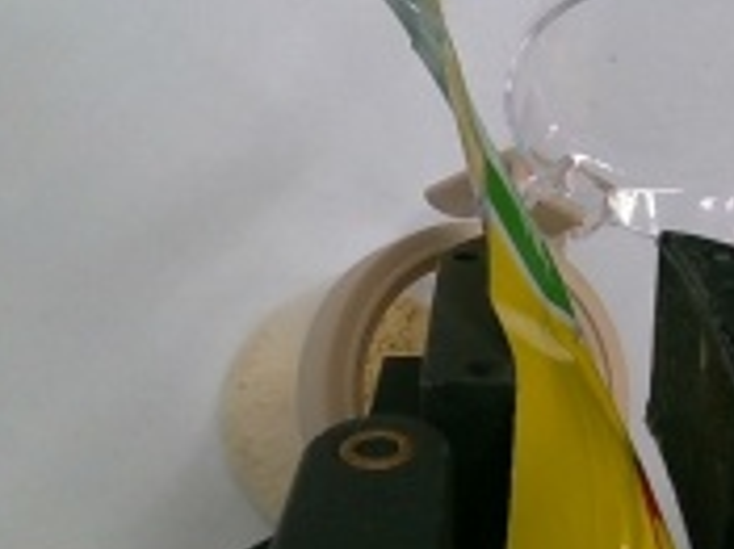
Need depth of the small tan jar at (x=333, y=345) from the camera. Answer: 7.7 in, roughly.
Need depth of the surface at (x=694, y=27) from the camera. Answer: 6.8 in, roughly.
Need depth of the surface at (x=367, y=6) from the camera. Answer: 12.5 in, roughly.
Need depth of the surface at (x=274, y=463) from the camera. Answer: 10.8 in, roughly.
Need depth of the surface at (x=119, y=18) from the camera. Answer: 11.3 in, roughly.
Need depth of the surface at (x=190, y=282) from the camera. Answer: 11.0 in, roughly.
